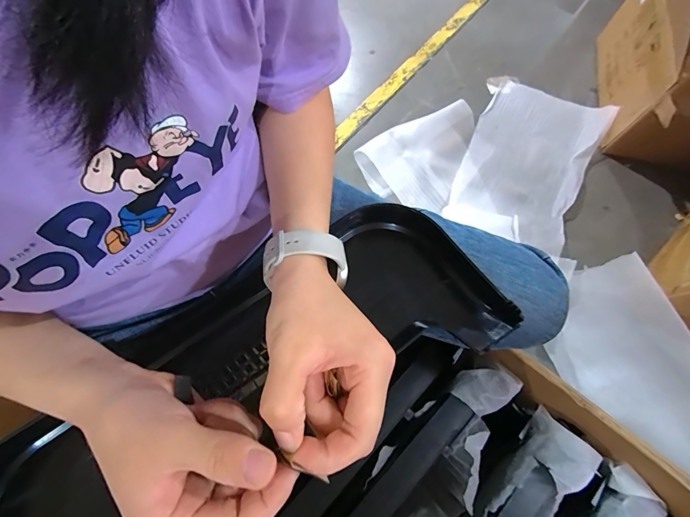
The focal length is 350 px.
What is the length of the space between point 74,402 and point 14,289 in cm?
7.3

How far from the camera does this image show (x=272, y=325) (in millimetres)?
199

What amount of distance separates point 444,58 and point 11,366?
131.2cm

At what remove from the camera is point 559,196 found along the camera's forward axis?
3.006ft

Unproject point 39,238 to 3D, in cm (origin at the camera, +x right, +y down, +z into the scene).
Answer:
(-16.0, -1.1, 17.9)

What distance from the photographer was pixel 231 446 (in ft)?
0.561

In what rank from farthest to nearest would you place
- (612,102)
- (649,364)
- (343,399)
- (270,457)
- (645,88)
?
(612,102) > (645,88) > (649,364) > (343,399) > (270,457)

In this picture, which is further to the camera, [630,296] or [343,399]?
[630,296]

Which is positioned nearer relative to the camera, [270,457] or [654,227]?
[270,457]

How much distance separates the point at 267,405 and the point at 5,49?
7.16 inches

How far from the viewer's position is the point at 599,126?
3.216 ft

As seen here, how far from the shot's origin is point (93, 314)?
295mm

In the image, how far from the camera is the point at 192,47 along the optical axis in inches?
6.80

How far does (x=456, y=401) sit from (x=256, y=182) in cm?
44.4

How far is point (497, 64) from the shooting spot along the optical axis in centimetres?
112.9

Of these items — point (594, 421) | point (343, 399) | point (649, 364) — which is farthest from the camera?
point (649, 364)

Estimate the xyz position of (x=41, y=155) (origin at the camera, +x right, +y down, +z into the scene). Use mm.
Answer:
(-142, -48, 159)

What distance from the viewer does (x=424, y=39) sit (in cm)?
116.7

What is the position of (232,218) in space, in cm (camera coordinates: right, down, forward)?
(-10.1, -3.6, 31.0)

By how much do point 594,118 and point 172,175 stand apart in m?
1.162

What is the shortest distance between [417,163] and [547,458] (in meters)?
0.673

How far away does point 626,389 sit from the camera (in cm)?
75.9

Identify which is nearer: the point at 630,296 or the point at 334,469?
the point at 334,469
